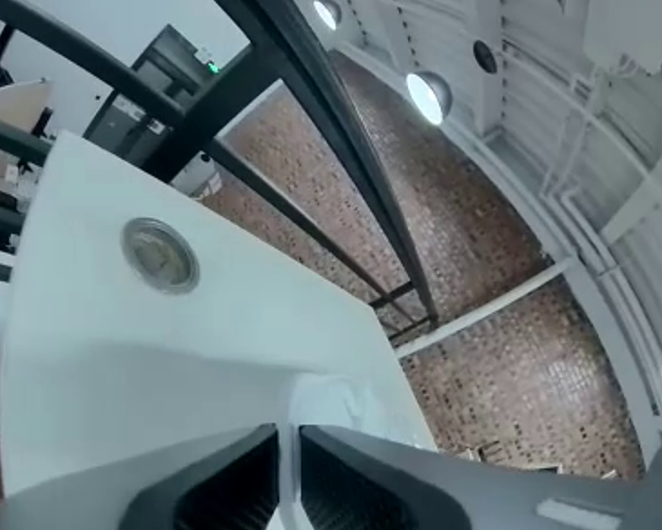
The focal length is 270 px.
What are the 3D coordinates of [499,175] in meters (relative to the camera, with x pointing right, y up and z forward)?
(2.052, 1.103, 3.119)

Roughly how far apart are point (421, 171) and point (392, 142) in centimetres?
70.3

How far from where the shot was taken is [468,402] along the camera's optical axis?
100.22 inches

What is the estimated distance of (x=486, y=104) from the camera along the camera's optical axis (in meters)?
2.854

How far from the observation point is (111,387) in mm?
96

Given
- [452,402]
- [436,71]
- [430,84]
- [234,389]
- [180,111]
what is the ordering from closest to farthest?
[234,389]
[180,111]
[430,84]
[452,402]
[436,71]

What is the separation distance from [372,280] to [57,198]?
1.209 metres

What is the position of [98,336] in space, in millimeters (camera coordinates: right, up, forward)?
(-114, -34, 104)

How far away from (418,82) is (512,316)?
2.419m

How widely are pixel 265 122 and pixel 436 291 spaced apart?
180.79 inches

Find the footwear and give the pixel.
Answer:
[329, 403]

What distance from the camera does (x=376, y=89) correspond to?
172.90 inches

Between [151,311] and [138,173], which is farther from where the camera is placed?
[138,173]

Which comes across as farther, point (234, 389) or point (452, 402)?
point (452, 402)

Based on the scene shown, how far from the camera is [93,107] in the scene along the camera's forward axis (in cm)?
346.5

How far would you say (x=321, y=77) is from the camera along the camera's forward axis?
401 mm

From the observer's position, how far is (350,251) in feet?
11.909

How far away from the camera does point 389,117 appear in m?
4.105
